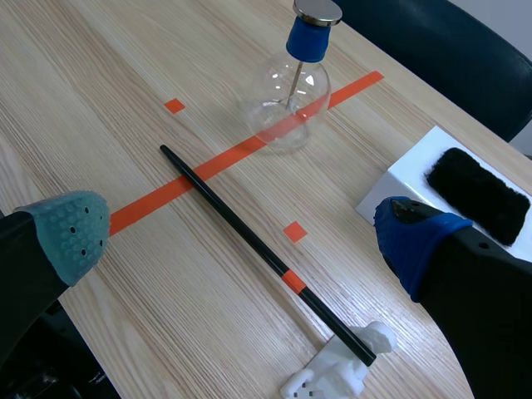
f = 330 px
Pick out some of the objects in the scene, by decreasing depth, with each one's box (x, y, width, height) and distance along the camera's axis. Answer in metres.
- dark chair: [334, 0, 198, 141]; 0.573 m
- clear glass flask: [243, 0, 99, 149]; 0.339 m
- white box: [357, 126, 175, 136]; 0.313 m
- black rod: [160, 145, 216, 222]; 0.265 m
- white plastic holder: [280, 322, 117, 77]; 0.233 m

